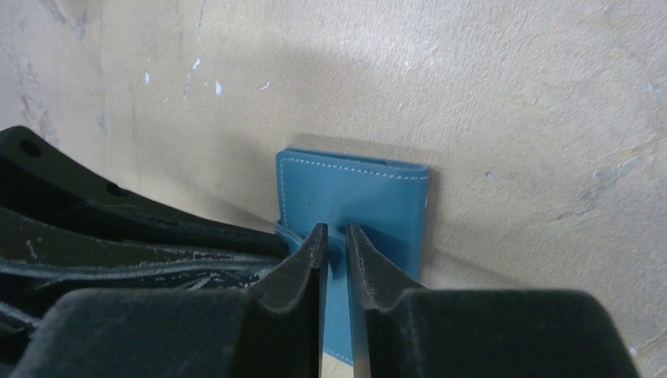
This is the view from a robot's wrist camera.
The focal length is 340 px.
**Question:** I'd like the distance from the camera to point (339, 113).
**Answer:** 6.2 inches, roughly.

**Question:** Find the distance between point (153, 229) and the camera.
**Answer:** It's about 5.8 inches away.

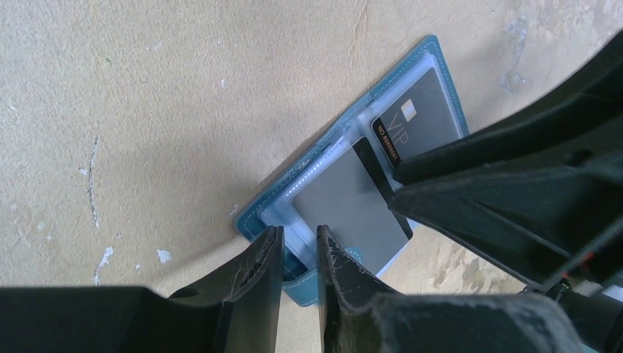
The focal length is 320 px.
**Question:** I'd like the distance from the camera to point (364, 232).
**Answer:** 7.5 inches, roughly.

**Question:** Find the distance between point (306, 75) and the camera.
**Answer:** It's about 6.1 inches away.

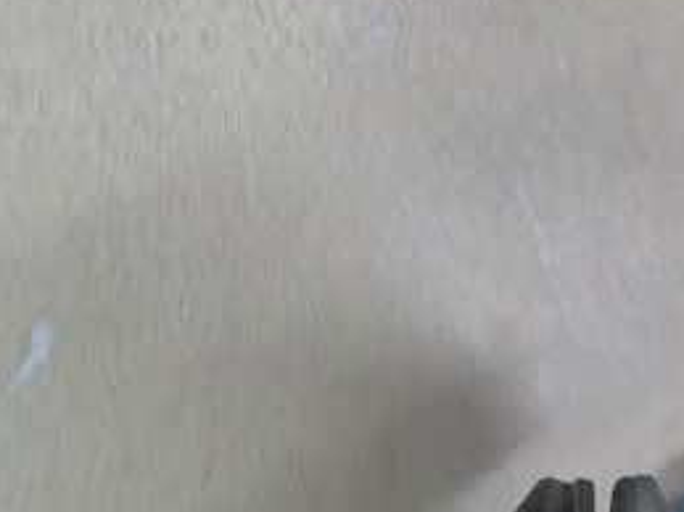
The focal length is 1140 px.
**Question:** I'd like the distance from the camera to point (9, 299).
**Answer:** 5.7 inches, roughly.

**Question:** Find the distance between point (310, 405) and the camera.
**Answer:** It's about 6.1 inches away.

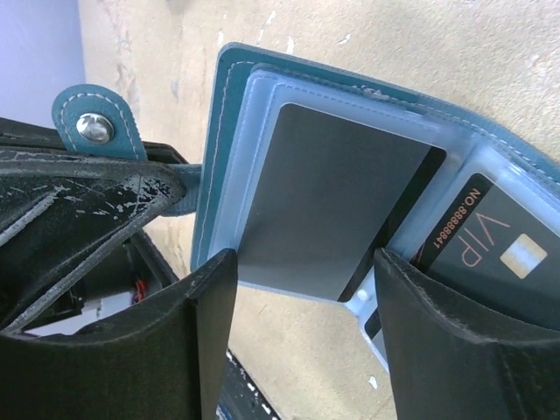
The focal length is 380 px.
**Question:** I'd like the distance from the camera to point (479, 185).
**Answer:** 4.1 inches, roughly.

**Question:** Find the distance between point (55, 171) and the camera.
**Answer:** It's about 4.4 inches away.

